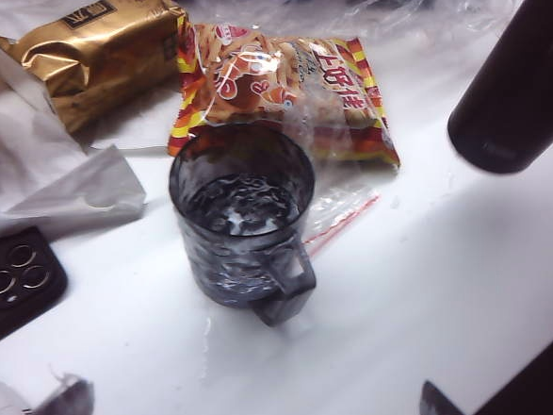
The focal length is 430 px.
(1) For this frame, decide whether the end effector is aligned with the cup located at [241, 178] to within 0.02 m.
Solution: no
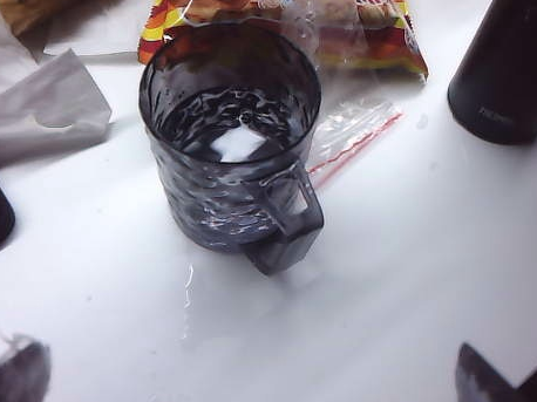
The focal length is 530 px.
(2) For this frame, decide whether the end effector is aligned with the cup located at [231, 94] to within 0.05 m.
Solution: yes
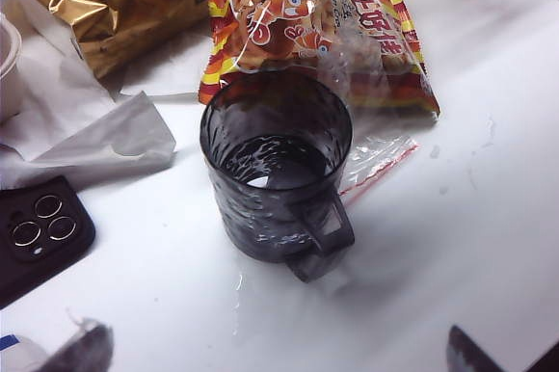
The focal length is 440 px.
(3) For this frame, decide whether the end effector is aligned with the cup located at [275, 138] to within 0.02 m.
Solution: no
